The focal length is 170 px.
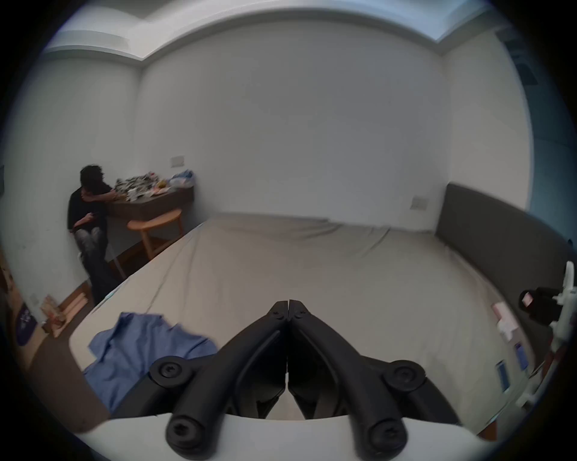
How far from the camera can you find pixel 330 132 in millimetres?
1061

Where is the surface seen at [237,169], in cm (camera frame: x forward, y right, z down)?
(127.0, -41.0, -49.7)

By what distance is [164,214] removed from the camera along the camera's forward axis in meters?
1.02

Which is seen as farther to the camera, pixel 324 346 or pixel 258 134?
pixel 258 134

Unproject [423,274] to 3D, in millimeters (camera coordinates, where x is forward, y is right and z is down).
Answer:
(621, 629, 201)

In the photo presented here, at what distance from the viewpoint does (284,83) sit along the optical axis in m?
0.95

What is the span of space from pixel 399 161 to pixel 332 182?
0.55m

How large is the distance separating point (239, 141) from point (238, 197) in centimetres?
46.2

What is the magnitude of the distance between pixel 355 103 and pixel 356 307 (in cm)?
127.2

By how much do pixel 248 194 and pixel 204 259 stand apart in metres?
0.75

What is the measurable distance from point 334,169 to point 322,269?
0.79 m

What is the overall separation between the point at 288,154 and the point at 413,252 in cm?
104.9

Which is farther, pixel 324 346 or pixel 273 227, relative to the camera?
pixel 273 227

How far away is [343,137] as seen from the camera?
1.06m

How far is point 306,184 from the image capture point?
124.2cm

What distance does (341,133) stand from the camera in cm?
105.0

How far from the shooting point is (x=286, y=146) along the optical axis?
1.15 metres

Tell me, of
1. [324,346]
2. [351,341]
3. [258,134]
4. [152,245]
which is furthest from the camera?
[258,134]

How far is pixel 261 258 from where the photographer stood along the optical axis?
0.77 m

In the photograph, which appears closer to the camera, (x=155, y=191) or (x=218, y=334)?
(x=218, y=334)

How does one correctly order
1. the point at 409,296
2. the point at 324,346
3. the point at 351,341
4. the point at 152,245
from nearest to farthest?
1. the point at 324,346
2. the point at 351,341
3. the point at 409,296
4. the point at 152,245

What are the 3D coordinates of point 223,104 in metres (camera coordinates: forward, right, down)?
(1.056, -0.523, -1.017)

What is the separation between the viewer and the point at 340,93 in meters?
0.93
